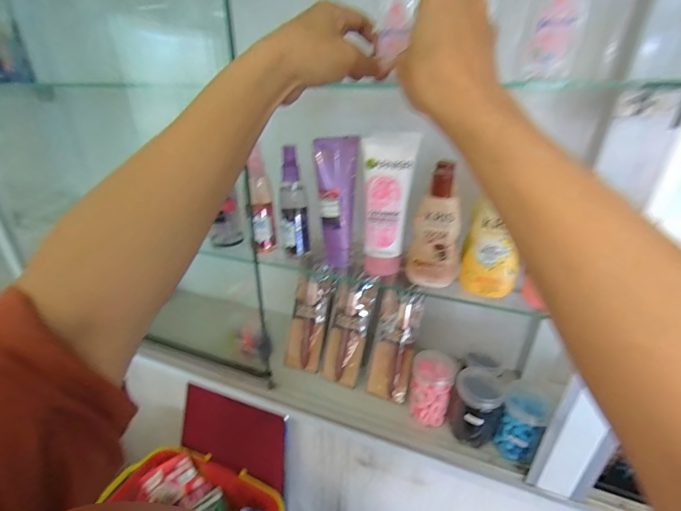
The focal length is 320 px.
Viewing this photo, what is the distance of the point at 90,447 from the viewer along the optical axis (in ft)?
0.522

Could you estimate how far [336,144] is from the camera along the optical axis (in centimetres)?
35.9

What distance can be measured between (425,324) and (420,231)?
217 mm

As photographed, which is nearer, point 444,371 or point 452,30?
point 452,30

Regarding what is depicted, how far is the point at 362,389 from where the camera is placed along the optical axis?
499 mm

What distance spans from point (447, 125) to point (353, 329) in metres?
0.364

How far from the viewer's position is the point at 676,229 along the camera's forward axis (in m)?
0.234

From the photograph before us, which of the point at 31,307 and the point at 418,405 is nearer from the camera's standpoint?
the point at 31,307

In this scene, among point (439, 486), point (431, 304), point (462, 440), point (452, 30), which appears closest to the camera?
point (452, 30)

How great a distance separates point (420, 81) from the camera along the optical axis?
21.2 centimetres

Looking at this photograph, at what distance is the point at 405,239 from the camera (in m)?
0.378

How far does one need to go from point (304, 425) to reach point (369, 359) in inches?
17.76

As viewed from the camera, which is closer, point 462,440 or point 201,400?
point 462,440

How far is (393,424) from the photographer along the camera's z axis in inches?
18.40

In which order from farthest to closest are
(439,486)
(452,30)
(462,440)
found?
1. (439,486)
2. (462,440)
3. (452,30)

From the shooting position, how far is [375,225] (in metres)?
0.371

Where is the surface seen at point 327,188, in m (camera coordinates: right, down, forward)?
(-0.015, -0.077, 0.374)

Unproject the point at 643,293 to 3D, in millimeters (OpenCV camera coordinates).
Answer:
(124, 15, 132)

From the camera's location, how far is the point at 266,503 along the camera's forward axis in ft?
2.657

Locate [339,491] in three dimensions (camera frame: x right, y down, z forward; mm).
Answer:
(-2, 691, 944)

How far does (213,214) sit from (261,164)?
197 millimetres

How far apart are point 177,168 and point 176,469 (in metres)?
0.970

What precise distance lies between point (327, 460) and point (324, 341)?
0.549 meters
